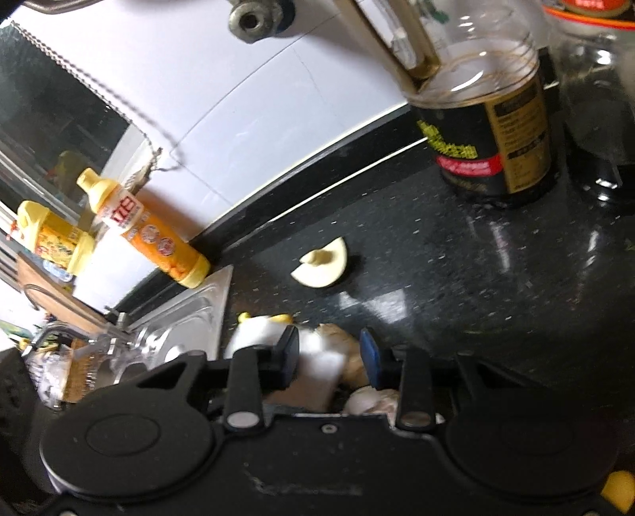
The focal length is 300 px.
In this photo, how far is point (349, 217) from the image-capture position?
0.964 ft

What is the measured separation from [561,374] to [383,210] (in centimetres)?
20.4

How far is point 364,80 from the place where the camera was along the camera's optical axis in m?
0.247

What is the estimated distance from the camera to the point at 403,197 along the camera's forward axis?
0.263 meters

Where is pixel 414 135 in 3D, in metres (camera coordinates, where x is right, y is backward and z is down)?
(0.091, -0.282, -0.133)

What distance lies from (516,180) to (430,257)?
87 millimetres

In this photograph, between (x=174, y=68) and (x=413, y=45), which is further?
(x=174, y=68)

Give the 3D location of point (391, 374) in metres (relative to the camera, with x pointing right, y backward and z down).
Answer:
(0.021, -0.091, 0.037)

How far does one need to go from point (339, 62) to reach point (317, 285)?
210 millimetres

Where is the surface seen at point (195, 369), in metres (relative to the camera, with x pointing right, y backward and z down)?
(-0.040, -0.078, 0.032)

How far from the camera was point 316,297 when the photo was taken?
0.871ft

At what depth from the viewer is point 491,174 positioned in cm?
16.6

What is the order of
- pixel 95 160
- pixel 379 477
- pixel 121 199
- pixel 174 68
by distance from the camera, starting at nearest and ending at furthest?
pixel 379 477, pixel 174 68, pixel 121 199, pixel 95 160

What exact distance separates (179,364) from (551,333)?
0.616 feet

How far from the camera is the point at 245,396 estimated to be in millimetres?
64

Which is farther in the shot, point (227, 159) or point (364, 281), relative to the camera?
point (227, 159)

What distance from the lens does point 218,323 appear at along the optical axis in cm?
33.1

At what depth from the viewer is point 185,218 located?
1.282ft

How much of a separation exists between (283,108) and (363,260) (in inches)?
6.86

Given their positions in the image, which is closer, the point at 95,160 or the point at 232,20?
the point at 232,20

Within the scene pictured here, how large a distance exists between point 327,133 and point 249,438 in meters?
0.302

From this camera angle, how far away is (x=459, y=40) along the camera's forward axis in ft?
0.406

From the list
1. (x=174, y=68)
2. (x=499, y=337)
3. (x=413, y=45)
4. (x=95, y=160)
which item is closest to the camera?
(x=413, y=45)
